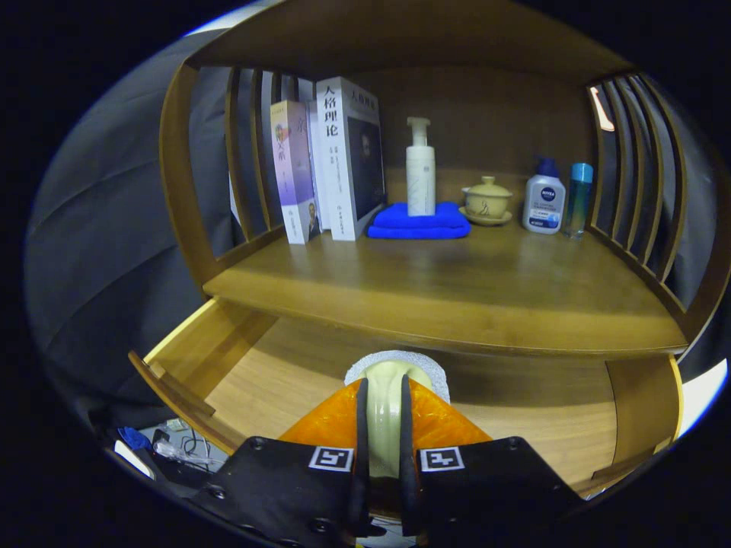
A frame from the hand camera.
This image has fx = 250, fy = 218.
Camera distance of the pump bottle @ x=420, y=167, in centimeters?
Close to 31.8 cm.
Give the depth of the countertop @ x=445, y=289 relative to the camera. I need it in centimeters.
Close to 20.4 cm.
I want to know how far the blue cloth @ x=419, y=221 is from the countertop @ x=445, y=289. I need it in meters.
About 0.141 m.
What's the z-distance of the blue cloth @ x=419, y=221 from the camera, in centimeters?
31.0 cm.
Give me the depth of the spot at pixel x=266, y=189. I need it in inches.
Somewhere near 13.1 in.
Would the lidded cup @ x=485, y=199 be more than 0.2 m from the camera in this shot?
yes
